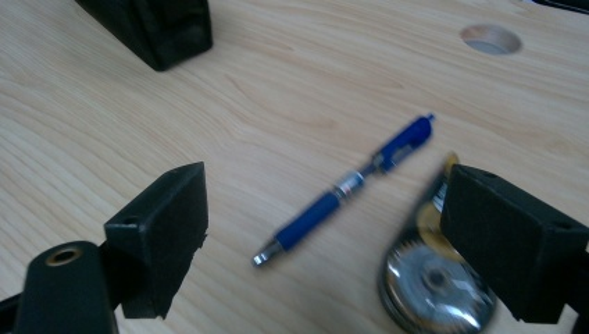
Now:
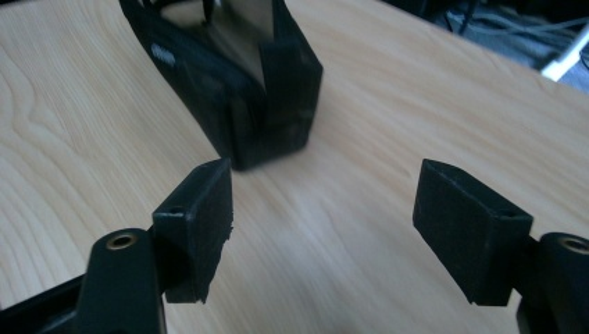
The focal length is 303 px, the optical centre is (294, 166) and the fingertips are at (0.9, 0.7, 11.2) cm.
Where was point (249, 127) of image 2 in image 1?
[154, 20]
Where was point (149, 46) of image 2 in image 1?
out of view
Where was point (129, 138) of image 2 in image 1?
[66, 68]
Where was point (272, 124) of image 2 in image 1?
[173, 22]
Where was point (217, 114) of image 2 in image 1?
[126, 14]
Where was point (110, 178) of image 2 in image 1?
[57, 94]
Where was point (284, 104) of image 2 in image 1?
[176, 1]
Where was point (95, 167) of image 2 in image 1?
[41, 90]
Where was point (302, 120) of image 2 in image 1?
[199, 19]
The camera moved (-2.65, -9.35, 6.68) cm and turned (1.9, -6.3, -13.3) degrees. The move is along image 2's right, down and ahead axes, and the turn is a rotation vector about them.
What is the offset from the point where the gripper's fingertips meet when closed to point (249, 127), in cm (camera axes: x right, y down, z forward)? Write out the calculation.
Match in image 1: (154, 20)
Lens distortion: small
Corrected for the turn = (154, 20) rotated by (-1.9, 6.3, 13.3) degrees = (228, 14)
Disparity in y = 14 - 127 = -113 px
Pixels from centre = 14 - 166 = -152 px
Depth = (focal length · move down - pixels from centre · move ahead) / disparity = (303 · (-9.35) - (-152) · 6.68) / (-113) = (-2833.05 - (-1015.36)) / (-113) = -1817.69 / (-113) = 16.1 cm
Right of the camera = (x - centre x) · depth / focal length = (249 - 294) · 16.1 / 303 = -2.4 cm
Down from the camera = (y - centre y) · depth / focal length = (127 - 166) · 16.1 / 303 = -2.1 cm
Offset = (right, down, depth) - fingertips = (-2.4, -2.1, 16.1) - (0.9, 0.7, 11.2) = (-3.3, -2.8, 4.9) cm
Between the fingers? no
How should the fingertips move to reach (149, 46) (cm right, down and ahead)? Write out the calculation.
Match in image 1: out of view, so can't triangulate
Depth ≈ 16.8 cm
Right of the camera = (x - centre x) · depth / focal length = (149 - 294) · 16.8 / 303 = -8.0 cm
Down from the camera = (y - centre y) · depth / focal length = (46 - 166) · 16.8 / 303 = -6.7 cm
Offset = (right, down, depth) - fingertips = (-8.0, -6.7, 16.8) - (0.9, 0.7, 11.2) = (-8.9, -7.4, 5.6) cm
Between the fingers? no
